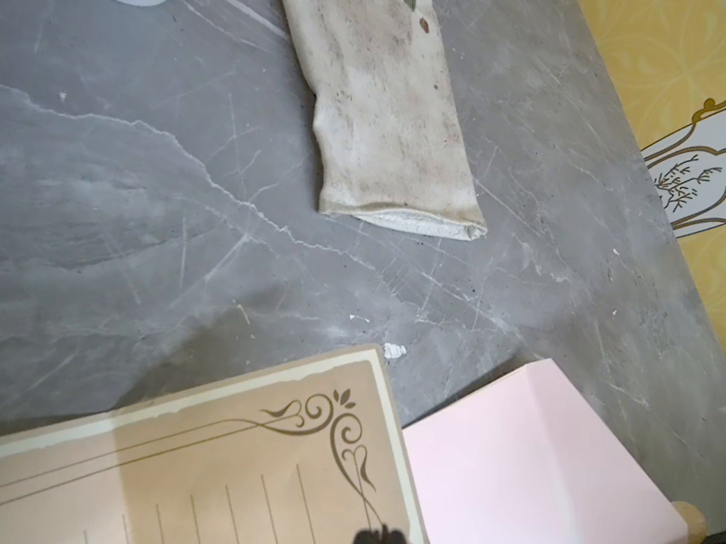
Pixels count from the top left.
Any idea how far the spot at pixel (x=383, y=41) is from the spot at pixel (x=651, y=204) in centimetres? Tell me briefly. ~40.9 cm
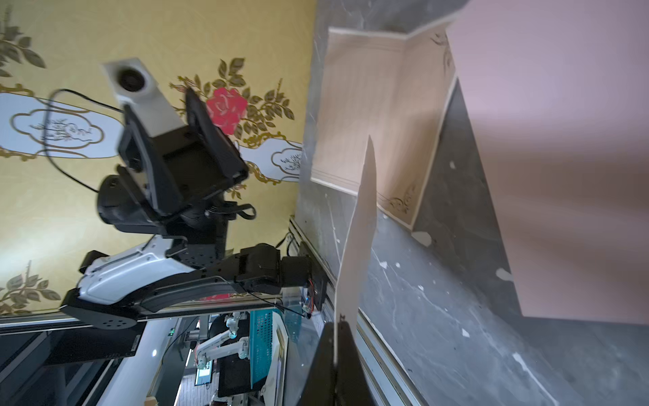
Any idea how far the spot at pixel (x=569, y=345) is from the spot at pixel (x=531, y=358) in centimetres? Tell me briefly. ~2.2 cm
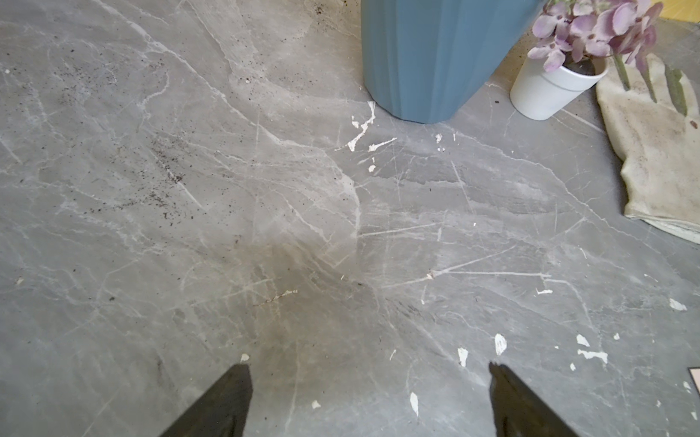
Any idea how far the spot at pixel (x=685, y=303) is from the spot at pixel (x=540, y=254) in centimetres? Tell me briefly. ~12.8 cm
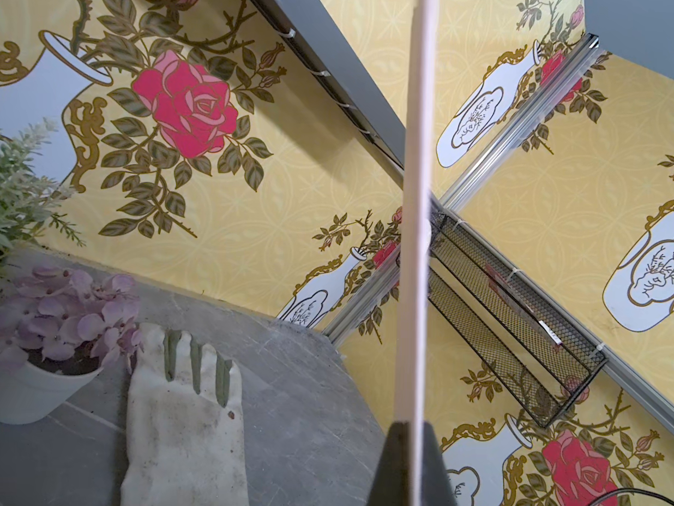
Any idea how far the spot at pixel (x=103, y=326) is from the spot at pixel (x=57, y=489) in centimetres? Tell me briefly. ~11.7 cm
